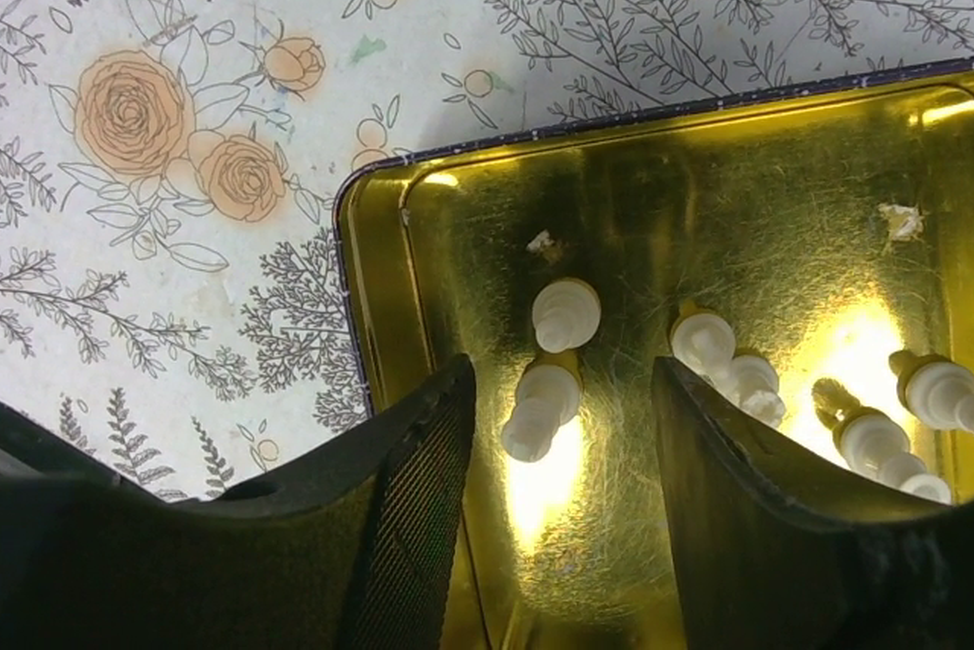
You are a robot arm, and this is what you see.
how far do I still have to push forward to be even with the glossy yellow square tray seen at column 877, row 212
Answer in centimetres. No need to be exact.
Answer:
6 cm.
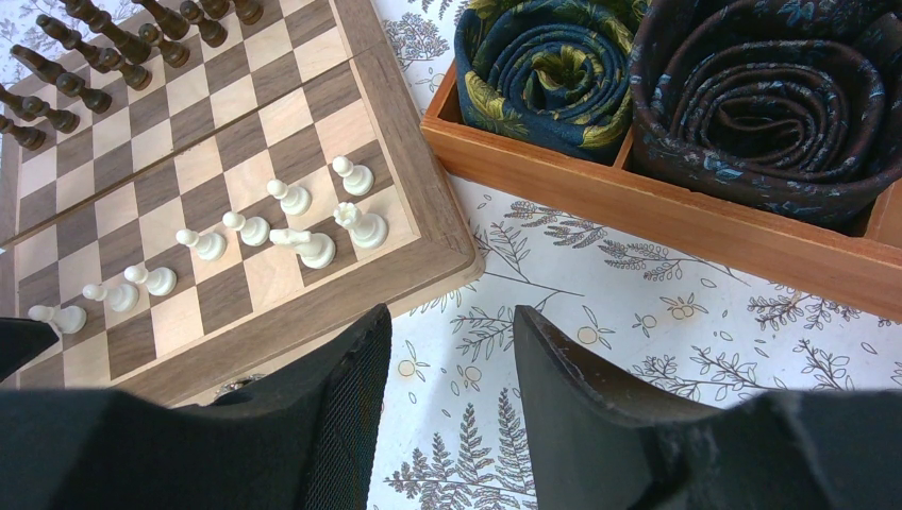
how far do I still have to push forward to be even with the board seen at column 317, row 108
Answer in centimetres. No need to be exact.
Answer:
15 cm.
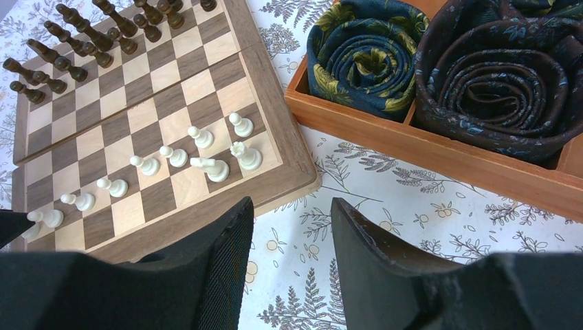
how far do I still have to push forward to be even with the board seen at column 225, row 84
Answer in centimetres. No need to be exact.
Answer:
15 cm.
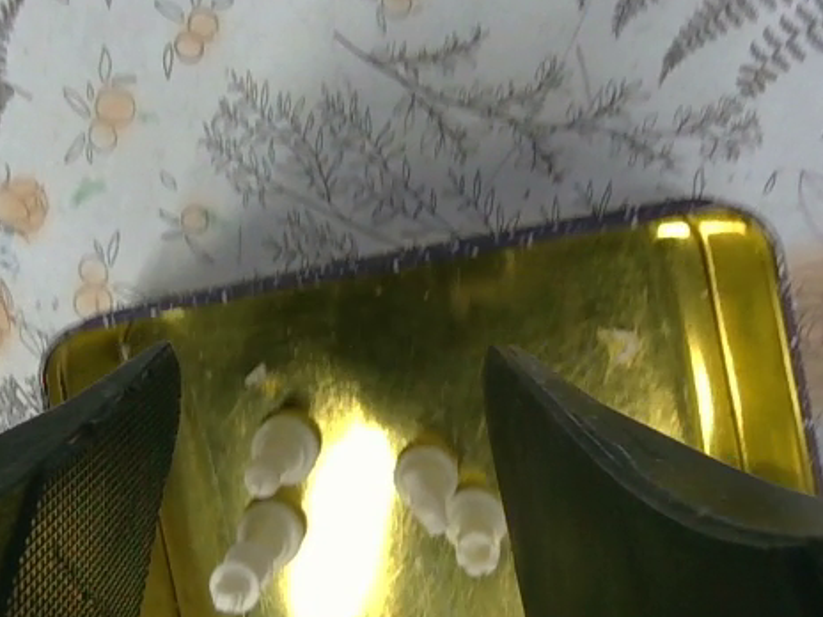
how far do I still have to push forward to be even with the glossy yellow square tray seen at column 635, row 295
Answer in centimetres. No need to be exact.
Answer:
5 cm.
